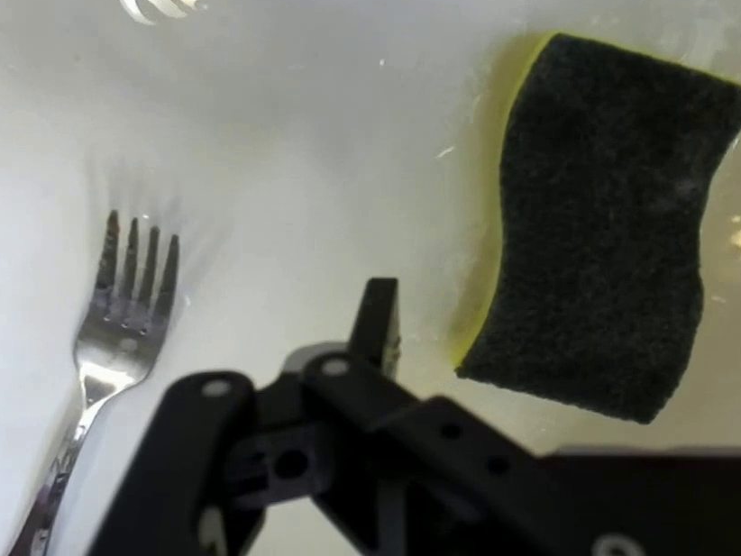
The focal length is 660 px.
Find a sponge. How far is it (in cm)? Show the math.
Position in the image: (626, 122)
Endpoints: (549, 397), (653, 58)
Size in the image = √((653 - 549)² + (397 - 58)²) = 355 px
Actual size ≈ 11.6 cm
Distance from the camera = focal length × actual size / size in the image = 660 × 11.6 / 355 = 21.6 cm
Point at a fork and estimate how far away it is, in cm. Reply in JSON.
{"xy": [122, 333], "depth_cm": 22.7}
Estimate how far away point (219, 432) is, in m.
0.097
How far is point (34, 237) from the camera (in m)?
0.219
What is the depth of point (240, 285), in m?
0.228
